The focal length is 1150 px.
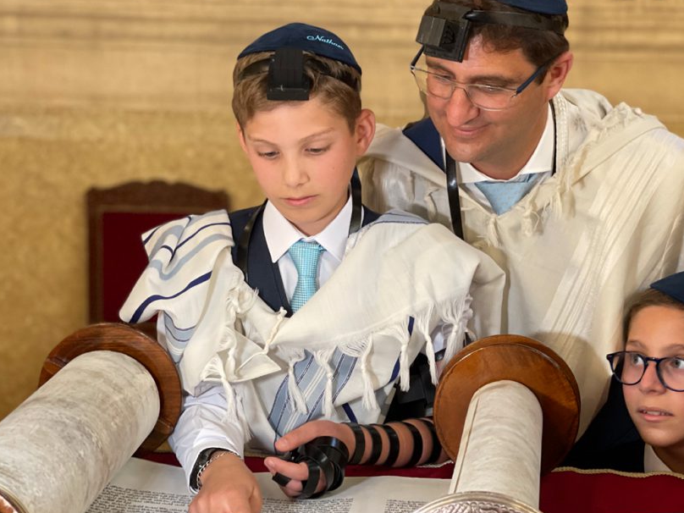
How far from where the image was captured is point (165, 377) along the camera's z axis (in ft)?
6.90

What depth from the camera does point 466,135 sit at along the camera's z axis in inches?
89.6

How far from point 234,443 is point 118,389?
0.23 metres

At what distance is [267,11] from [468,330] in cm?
212

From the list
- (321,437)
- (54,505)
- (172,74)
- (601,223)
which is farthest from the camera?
(172,74)

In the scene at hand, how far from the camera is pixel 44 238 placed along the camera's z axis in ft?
14.0

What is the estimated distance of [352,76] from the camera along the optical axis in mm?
2081

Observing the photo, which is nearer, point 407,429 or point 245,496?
point 245,496

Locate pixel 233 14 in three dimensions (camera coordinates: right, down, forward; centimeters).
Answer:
(-38, -84, 401)

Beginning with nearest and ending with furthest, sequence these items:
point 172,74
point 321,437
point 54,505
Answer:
point 54,505
point 321,437
point 172,74

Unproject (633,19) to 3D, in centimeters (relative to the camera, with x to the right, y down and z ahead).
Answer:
(99, -80, 389)

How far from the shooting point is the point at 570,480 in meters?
2.05

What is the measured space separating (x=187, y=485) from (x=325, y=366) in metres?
0.33

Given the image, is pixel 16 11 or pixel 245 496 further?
pixel 16 11

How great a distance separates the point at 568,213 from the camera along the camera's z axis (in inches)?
93.6

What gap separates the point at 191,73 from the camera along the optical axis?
4070 mm

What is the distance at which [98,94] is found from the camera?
413 cm

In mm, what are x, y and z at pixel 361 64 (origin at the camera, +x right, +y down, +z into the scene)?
(69, -660, 3959)

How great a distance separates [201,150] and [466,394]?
90.5 inches

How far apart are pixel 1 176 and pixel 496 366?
272 cm

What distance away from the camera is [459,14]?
2.21 metres

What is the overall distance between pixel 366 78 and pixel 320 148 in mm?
2020

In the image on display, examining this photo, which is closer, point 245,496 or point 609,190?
point 245,496
